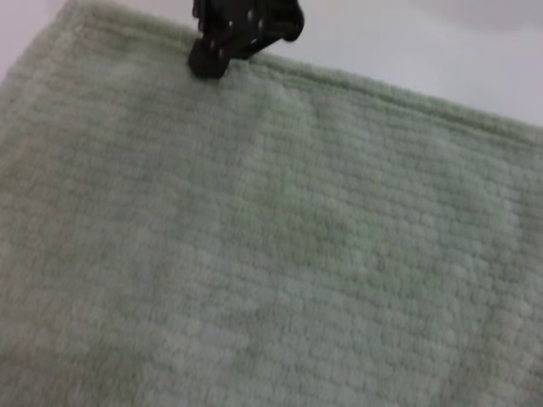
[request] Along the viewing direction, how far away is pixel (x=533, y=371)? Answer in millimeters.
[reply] 257 mm
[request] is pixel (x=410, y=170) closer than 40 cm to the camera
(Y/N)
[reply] Y
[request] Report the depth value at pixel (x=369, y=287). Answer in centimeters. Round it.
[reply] 27 cm
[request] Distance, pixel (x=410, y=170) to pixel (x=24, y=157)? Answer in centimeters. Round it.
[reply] 22 cm
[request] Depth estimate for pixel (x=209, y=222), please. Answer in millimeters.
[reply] 275 mm
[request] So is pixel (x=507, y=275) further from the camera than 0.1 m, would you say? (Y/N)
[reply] Y
